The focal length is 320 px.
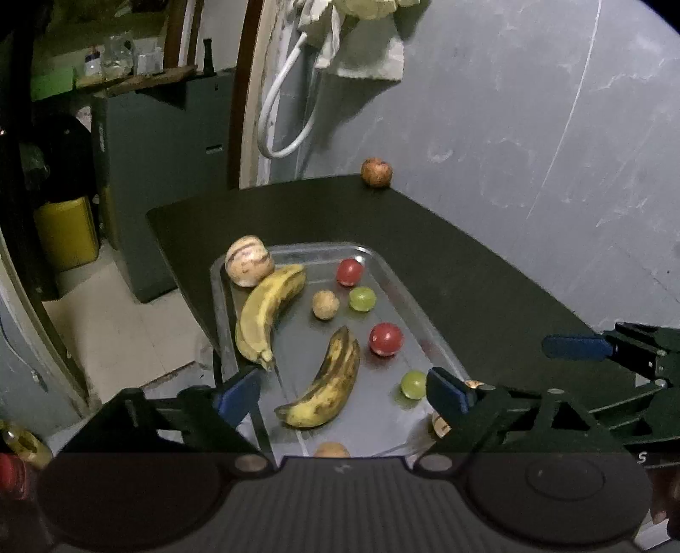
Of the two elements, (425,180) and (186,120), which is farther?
(186,120)

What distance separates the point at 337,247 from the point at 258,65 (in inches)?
22.88

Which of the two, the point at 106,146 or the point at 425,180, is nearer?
the point at 425,180

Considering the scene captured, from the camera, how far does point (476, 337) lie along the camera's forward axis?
1.130 ft

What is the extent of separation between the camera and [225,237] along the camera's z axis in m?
0.386

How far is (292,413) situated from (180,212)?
1.160ft

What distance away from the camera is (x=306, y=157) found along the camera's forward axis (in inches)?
32.04

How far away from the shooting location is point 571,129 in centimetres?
34.7

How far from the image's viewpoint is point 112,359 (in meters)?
0.940

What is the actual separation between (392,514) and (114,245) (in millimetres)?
1498

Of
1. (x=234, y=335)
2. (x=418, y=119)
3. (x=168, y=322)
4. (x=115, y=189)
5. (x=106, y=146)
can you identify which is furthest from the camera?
(x=168, y=322)

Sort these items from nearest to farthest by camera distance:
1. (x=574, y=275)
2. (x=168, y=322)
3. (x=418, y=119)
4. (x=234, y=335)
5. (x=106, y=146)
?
(x=234, y=335) → (x=574, y=275) → (x=418, y=119) → (x=106, y=146) → (x=168, y=322)

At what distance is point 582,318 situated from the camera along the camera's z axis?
0.437 m

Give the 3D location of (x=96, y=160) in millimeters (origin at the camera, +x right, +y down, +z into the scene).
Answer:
(-1044, -560, 922)

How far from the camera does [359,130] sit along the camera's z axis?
65.3 centimetres

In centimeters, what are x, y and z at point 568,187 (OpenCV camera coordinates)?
(35.9, -17.1, 39.1)

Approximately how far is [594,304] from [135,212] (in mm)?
1335

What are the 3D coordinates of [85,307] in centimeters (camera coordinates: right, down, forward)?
(-117.5, 6.2, 106.4)

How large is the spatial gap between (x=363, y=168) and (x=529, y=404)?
59.9cm

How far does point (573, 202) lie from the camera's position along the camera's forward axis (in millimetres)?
393

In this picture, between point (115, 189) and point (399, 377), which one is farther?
point (115, 189)

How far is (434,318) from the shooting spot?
1.163 feet

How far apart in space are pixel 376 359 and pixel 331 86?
26.79 inches
